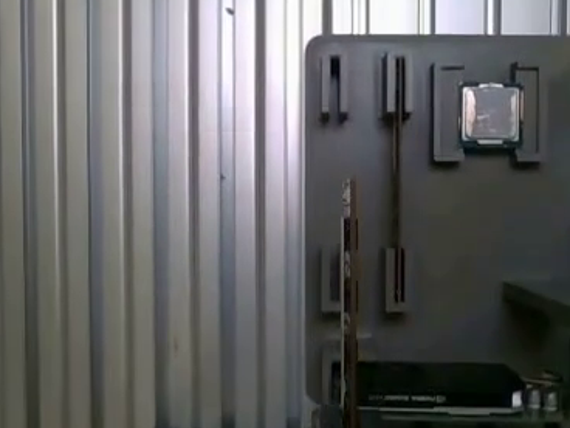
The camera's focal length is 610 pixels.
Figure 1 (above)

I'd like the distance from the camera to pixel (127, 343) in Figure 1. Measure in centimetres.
36.9 cm
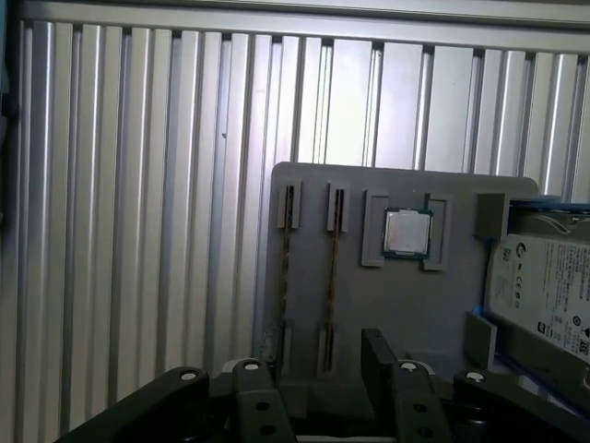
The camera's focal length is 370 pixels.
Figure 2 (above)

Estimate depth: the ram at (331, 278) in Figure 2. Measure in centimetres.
28.2 cm
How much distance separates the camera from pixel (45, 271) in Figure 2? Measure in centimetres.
30.1 cm
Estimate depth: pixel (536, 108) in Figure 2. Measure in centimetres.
28.0 cm
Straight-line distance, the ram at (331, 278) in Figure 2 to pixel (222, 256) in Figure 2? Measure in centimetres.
8.9 cm
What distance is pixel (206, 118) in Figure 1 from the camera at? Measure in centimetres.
36.7 cm
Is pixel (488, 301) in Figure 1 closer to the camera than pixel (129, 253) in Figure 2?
no
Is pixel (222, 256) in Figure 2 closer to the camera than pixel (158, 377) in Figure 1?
yes
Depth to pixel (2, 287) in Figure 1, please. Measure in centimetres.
37.2 cm
